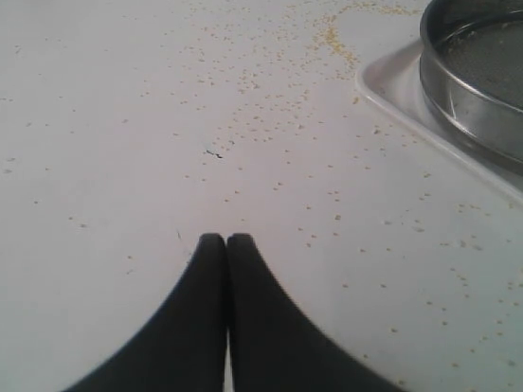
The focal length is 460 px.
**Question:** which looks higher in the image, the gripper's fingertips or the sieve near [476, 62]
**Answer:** the sieve near [476, 62]

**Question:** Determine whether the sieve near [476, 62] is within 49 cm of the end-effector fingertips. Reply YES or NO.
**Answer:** YES

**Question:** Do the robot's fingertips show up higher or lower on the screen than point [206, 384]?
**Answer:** higher

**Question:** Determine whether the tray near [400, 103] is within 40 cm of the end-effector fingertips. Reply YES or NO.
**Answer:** YES

